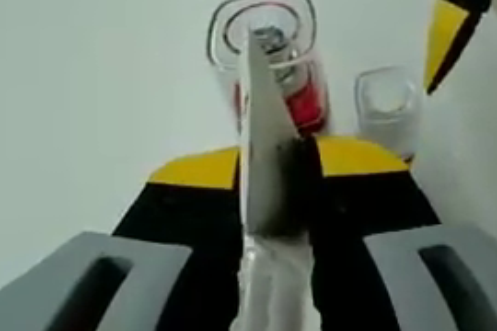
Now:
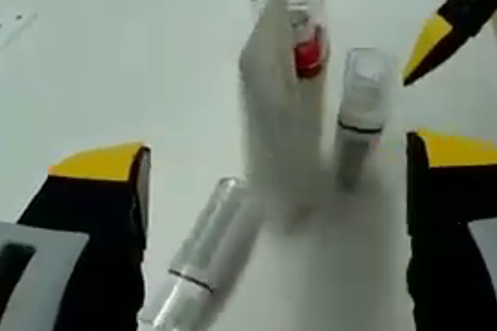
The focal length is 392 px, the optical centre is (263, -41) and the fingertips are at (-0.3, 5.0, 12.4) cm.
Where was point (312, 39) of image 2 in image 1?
[306, 85]
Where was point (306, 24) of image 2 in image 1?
[295, 72]
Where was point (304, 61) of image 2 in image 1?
[305, 118]
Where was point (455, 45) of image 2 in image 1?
[470, 29]
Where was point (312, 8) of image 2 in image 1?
[299, 51]
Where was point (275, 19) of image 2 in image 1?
[262, 84]
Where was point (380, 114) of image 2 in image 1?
[407, 146]
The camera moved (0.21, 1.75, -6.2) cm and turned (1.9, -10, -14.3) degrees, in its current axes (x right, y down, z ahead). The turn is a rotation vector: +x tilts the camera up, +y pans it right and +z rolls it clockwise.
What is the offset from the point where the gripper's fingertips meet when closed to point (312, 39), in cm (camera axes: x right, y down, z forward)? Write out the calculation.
Same point in image 1: (306, 85)
Lens distortion: small
Without the rotation = (306, 85) rotated by (-1.9, 10, 14.3) degrees = (341, 119)
Disparity in y = 119 - 39 = 80 px
Pixels from centre = 119 - (-41) = 160 px
Depth = (focal length * move down - pixels from centre * move ahead) / disparity = (392 * 1.75 - 160 * (-6.2)) / 80 = (686 - (-992)) / 80 = 1678 / 80 = 21.0 cm
Right of the camera = (x - centre x) * depth / focal length = (312 - 263) * 21.0 / 392 = 2.6 cm
Down from the camera = (y - centre y) * depth / focal length = (39 - (-41)) * 21.0 / 392 = 4.3 cm
From the fingertips = (right, down, depth) - fingertips = (2.6, 4.3, 21.0) - (-0.3, 5.0, 12.4) = (2.9, -0.7, 8.6) cm
If I closed now, would that point be between the fingertips? no
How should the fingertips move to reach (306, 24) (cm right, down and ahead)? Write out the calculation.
Same point in image 1: (295, 72)
Lens distortion: small
Without the rotation = (295, 72) rotated by (-1.9, 10, 14.3) degrees = (334, 102)
Disparity in y = 102 - 24 = 78 px
Pixels from centre = 102 - (-41) = 143 px
Depth = (focal length * move down - pixels from centre * move ahead) / disparity = (392 * 1.75 - 143 * (-6.2)) / 78 = (686 - (-886.6)) / 78 = 1572.6 / 78 = 20.2 cm
Right of the camera = (x - centre x) * depth / focal length = (306 - 263) * 20.2 / 392 = 2.2 cm
Down from the camera = (y - centre y) * depth / focal length = (24 - (-41)) * 20.2 / 392 = 3.3 cm
From the fingertips = (right, down, depth) - fingertips = (2.2, 3.3, 20.2) - (-0.3, 5.0, 12.4) = (2.5, -1.7, 7.8) cm
If I closed now, would that point be between the fingertips? no
